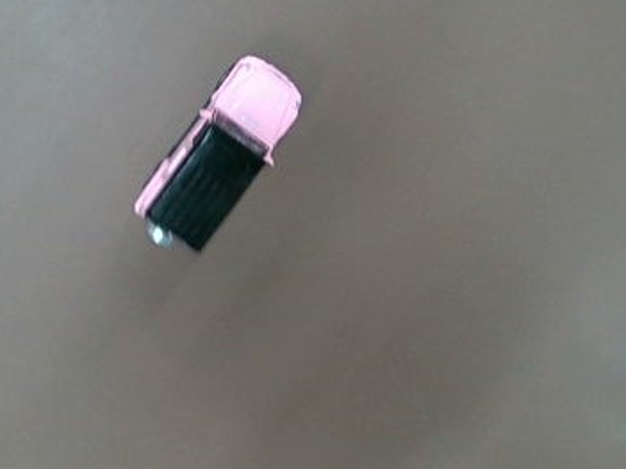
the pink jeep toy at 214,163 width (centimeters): 5
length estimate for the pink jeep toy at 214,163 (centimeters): 13
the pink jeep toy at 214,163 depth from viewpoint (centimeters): 43
